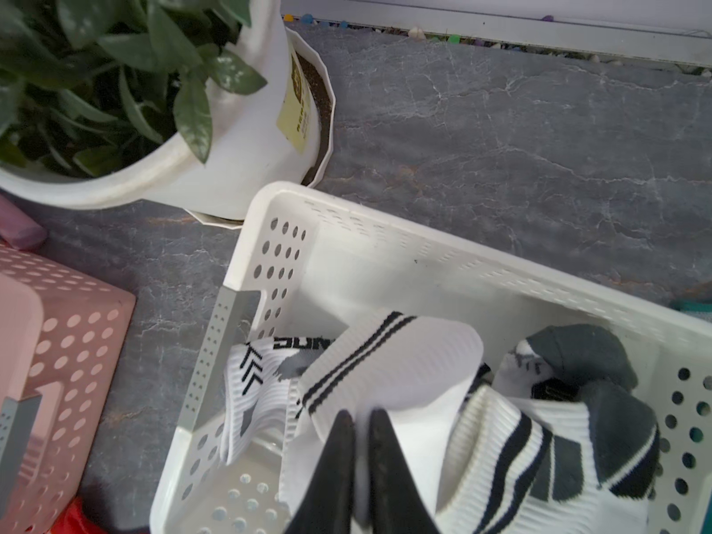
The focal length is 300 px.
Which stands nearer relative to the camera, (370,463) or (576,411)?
(370,463)

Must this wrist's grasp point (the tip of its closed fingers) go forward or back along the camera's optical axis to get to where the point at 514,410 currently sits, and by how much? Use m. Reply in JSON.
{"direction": "forward", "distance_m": 0.065}

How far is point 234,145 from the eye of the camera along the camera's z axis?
13.8 cm

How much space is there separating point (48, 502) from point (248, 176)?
0.970 feet

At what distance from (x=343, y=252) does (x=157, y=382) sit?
19.6 centimetres

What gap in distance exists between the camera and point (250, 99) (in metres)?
0.119

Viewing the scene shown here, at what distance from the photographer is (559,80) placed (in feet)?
0.747

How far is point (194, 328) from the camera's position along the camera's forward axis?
26.1 centimetres

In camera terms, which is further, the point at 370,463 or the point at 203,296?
the point at 203,296

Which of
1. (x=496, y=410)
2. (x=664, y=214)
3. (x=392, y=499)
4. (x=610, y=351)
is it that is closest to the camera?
(x=392, y=499)

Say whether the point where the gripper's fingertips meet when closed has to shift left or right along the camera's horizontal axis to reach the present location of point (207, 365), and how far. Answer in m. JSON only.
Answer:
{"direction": "left", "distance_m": 0.085}

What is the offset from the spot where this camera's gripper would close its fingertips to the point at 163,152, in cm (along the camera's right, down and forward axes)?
(-7.3, -8.8, 1.5)

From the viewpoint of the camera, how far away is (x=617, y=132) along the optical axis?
221mm

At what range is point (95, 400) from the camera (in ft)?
0.843

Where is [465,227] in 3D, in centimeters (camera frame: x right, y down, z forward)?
(8.5, -2.9, 23.2)

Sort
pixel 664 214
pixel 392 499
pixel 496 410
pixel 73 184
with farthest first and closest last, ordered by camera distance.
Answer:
pixel 664 214, pixel 496 410, pixel 73 184, pixel 392 499

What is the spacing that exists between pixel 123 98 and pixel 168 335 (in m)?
0.209

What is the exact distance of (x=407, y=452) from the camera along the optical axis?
10.3 cm

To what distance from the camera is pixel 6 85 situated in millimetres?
96

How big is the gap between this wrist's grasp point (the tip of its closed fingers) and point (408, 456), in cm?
2.2

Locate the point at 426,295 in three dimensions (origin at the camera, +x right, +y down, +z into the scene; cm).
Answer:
(5.4, 2.0, 22.8)

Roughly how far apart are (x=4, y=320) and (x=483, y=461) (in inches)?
11.75

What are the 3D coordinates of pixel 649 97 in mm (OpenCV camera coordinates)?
(220, -118, 219)

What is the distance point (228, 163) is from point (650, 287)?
288 mm

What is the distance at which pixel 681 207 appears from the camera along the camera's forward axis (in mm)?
212

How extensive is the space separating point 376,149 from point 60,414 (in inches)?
12.12

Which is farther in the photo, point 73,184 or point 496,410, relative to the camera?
point 496,410
